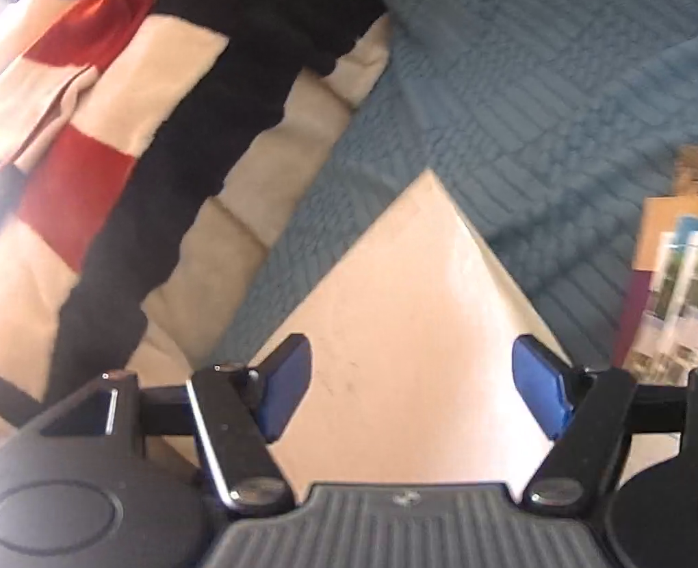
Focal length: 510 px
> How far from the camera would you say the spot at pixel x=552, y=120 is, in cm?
30.0 cm
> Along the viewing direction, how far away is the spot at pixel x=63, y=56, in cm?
40.9 cm
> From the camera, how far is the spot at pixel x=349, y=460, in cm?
29.2 cm
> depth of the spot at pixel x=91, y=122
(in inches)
14.1 in
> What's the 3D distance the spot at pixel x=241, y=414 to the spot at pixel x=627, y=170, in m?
0.259 m
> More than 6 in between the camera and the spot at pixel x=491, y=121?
yes
